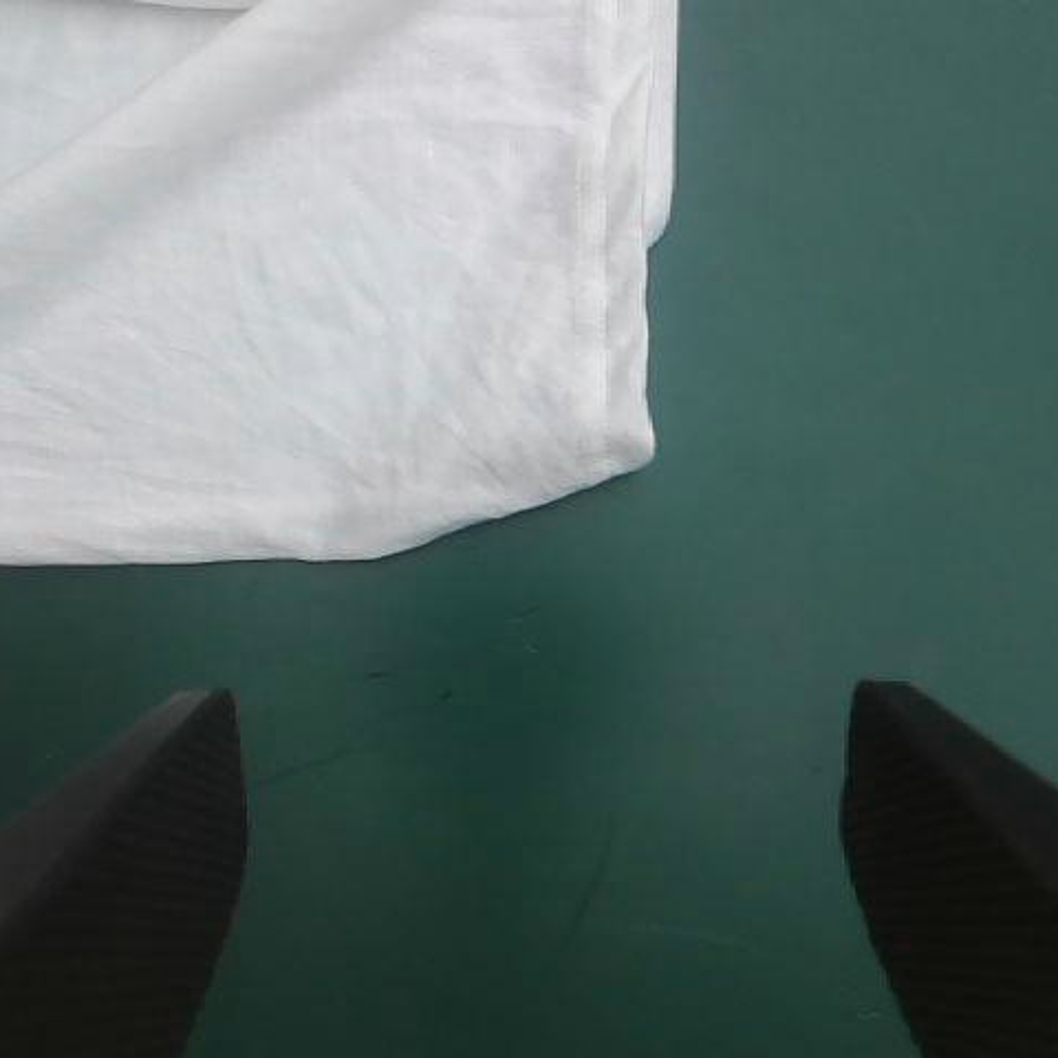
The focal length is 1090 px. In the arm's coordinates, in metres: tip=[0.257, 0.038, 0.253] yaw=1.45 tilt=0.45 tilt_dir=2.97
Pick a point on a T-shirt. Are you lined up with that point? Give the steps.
T-shirt: at (261, 289)
Where the gripper would land: (506, 652)
Gap right in the image ≈ -0.069 m
Gap up in the image ≈ 0.097 m
Image right, in the arm's axes = (cos(yaw), sin(yaw)) = (cos(1.45), sin(1.45)) = (0.121, 0.993)
Image up, in the arm's axes = (-sin(yaw), cos(yaw)) = (-0.993, 0.121)
Move = gap right × image right + gap up × image up = -0.069 × (0.121, 0.993) + 0.097 × (-0.993, 0.121) = (-0.105, -0.057) m
New position = tip + move = (0.257, 0.038) + (-0.105, -0.057) = (0.152, -0.019) m
Distance to move = √((-0.105)² + (-0.057)²) = 0.119 m
Lined up (within 0.02 m)? 0.119 ≥ 0.02, so no
